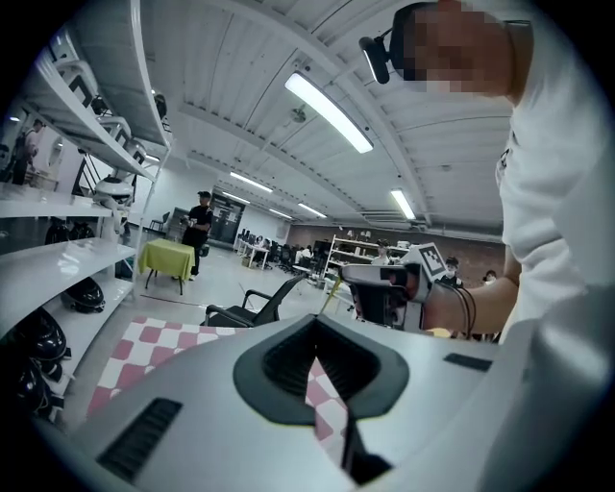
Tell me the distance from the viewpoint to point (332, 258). 5.01 m.
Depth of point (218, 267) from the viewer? 3.52 m.
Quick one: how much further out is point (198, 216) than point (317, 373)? 1.75 m.
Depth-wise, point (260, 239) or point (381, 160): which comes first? Point (381, 160).
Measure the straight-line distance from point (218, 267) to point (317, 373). 3.99 m.
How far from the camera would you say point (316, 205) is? 4.86 m.
